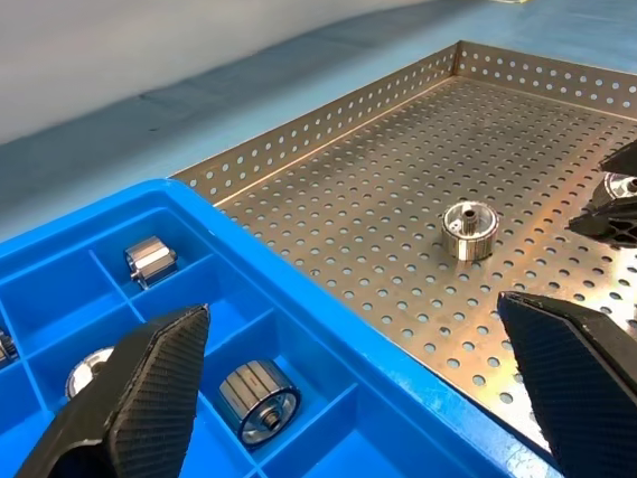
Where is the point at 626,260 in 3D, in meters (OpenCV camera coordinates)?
(0.200, 0.014, 0.287)

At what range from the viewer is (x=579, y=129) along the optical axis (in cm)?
42.3

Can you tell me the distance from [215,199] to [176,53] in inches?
11.65

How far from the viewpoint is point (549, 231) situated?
31.1 centimetres

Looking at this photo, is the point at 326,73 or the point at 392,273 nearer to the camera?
the point at 392,273

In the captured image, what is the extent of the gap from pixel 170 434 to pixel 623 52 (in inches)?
28.96

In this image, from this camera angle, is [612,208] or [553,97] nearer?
[612,208]

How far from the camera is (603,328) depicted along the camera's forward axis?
0.244ft

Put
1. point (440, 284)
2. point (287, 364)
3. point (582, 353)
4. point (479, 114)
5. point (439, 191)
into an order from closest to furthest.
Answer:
1. point (582, 353)
2. point (287, 364)
3. point (440, 284)
4. point (439, 191)
5. point (479, 114)

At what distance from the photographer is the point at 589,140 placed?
40.6 centimetres

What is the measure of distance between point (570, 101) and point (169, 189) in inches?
16.60

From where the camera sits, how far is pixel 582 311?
0.261 ft

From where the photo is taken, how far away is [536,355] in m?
0.089

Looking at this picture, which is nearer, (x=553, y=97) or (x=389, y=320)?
(x=389, y=320)

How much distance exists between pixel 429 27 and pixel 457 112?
0.322 meters

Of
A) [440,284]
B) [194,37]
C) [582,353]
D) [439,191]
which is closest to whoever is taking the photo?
[582,353]

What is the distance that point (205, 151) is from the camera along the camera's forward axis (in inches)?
17.05

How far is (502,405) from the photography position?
21.0 centimetres

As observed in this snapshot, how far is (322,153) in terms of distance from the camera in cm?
40.9

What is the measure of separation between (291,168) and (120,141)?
0.191m

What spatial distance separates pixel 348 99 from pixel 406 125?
64 millimetres

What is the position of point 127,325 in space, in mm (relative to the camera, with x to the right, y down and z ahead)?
(-99, 45, 224)

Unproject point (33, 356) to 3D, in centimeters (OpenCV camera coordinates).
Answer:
(-13.2, 5.4, 19.8)
